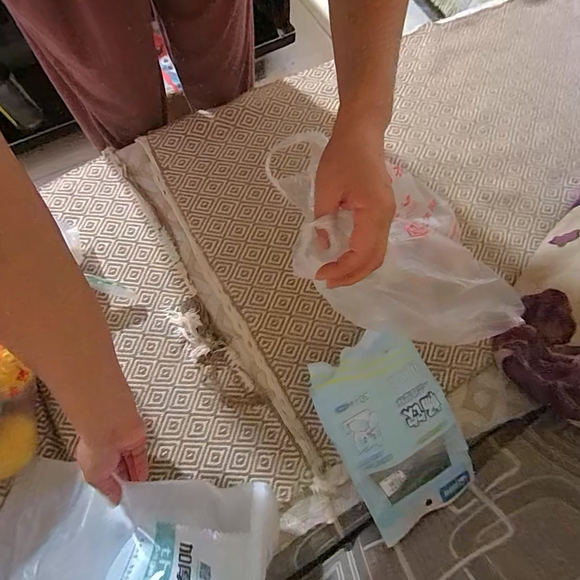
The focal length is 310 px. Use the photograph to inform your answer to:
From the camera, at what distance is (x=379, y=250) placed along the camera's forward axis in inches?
9.89

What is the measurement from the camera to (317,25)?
1.106m

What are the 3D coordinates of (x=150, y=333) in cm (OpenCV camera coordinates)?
(-20.4, 6.4, 45.6)

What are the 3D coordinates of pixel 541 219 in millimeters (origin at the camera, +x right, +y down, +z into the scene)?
(420, -118, 520)

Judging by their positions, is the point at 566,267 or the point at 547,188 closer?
the point at 566,267

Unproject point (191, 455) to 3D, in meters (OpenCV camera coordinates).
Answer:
(-0.131, 0.220, 0.415)

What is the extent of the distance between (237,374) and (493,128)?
618mm

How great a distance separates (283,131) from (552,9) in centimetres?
67.0

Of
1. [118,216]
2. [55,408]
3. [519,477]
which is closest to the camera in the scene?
[519,477]

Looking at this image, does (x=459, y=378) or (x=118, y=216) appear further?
(x=118, y=216)

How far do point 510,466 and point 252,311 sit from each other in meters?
0.402

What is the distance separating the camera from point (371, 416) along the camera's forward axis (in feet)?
1.218

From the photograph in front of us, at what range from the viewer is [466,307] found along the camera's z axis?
385 millimetres

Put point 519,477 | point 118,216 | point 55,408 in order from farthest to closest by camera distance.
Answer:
1. point 118,216
2. point 55,408
3. point 519,477

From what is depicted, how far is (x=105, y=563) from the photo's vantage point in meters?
0.355

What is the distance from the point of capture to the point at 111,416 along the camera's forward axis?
312 millimetres

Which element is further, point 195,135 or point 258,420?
point 195,135

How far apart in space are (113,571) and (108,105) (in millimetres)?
629

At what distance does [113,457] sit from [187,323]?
0.180 metres

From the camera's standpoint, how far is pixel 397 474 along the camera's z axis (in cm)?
37.2

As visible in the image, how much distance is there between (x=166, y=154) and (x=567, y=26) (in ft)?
2.855

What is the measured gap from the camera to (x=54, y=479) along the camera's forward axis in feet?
1.294

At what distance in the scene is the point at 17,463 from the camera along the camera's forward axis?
37.4 cm
